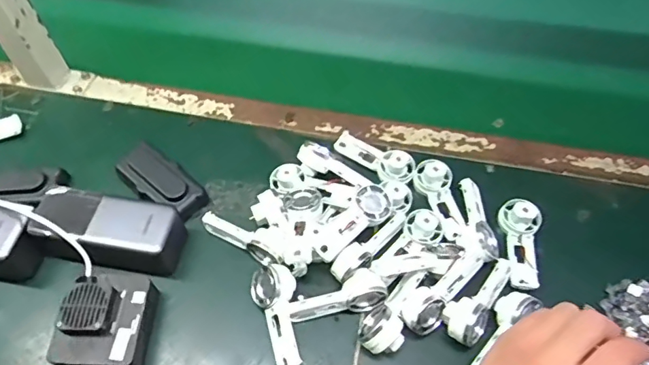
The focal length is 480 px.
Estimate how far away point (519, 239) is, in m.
0.471
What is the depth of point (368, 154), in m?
0.525
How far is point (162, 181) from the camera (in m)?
0.506
